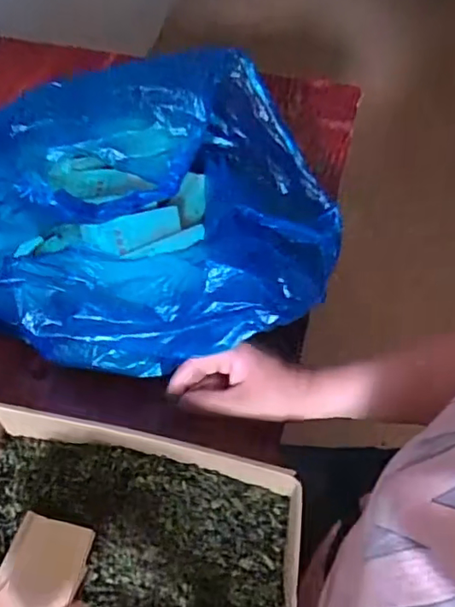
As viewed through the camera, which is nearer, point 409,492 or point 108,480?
point 409,492

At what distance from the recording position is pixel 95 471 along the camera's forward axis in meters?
0.447

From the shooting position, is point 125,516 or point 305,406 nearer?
point 125,516

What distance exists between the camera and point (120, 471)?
1.472 feet

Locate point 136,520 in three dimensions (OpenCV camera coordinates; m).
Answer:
(-0.075, 0.178, 0.440)

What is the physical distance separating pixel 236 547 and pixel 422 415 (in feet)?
0.637

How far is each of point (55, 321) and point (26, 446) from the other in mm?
125

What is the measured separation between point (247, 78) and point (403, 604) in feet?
1.590

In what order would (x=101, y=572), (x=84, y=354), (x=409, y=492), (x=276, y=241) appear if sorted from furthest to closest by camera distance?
(x=276, y=241) → (x=84, y=354) → (x=101, y=572) → (x=409, y=492)

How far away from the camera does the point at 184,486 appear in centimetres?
44.6

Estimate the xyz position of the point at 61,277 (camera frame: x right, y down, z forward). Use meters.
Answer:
(-0.133, -0.020, 0.437)

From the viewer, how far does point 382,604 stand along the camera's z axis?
0.289 m

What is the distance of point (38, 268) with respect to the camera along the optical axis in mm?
433

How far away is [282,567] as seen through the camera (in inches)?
16.52

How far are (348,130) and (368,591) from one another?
651mm

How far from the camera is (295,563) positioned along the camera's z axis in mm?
413

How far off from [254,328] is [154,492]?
0.525 ft

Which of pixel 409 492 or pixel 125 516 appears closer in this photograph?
pixel 409 492

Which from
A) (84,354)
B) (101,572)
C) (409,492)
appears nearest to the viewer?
(409,492)

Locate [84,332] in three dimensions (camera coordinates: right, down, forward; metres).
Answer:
(-0.121, 0.025, 0.461)

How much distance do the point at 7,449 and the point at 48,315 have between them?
0.445 ft

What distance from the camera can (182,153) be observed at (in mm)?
544

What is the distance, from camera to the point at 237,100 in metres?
0.596
